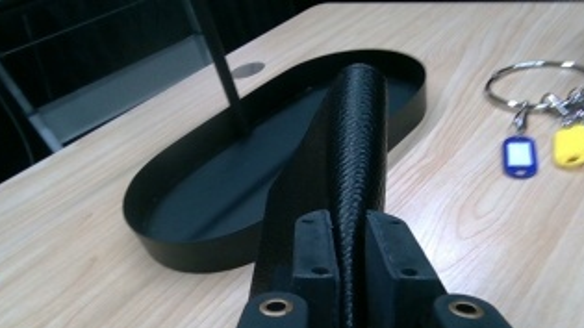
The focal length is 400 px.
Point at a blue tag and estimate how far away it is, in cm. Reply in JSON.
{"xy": [520, 151], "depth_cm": 28.8}
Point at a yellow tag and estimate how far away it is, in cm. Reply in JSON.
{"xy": [573, 136], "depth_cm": 28.0}
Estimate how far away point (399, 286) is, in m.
0.076
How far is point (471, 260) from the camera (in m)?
0.232
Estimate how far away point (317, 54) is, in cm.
52.5
